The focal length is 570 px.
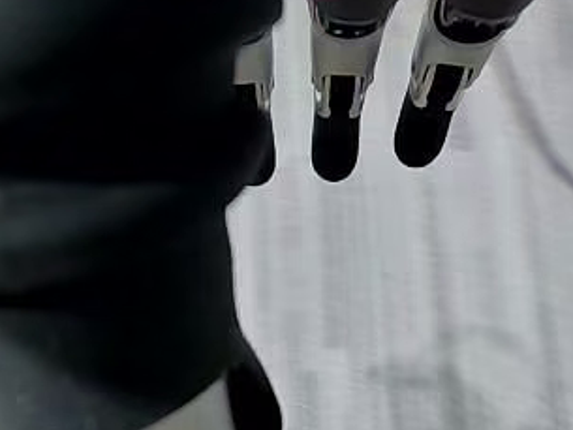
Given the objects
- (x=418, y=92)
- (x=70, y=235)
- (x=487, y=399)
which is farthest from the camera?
(x=487, y=399)

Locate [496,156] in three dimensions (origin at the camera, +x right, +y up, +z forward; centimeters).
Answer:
(23.4, 6.4, 63.0)

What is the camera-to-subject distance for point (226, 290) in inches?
2.56

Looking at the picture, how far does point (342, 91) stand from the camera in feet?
0.528

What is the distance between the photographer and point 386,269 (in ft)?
1.997

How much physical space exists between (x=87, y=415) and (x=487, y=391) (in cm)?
58.1

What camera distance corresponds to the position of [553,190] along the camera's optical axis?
0.597 m

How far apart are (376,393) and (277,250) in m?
0.214

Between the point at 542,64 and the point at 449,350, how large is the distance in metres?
0.341

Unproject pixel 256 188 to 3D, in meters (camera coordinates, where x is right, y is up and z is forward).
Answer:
(-0.038, 0.033, 0.739)

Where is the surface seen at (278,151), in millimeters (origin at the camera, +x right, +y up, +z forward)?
(-8, 80, 729)

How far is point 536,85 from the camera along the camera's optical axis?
646 mm

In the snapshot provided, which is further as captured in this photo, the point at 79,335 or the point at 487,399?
the point at 487,399

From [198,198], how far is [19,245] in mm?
16

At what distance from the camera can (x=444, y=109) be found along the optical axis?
0.152 metres

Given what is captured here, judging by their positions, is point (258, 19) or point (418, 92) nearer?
point (258, 19)

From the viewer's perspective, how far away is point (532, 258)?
585 millimetres

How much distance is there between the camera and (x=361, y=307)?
24.05 inches

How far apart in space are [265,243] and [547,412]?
1.201ft

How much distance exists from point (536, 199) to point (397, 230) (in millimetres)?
150

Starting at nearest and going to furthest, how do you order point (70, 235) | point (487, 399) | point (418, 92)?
point (70, 235) → point (418, 92) → point (487, 399)

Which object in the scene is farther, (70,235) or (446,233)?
(446,233)

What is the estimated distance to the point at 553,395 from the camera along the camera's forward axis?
0.539 meters
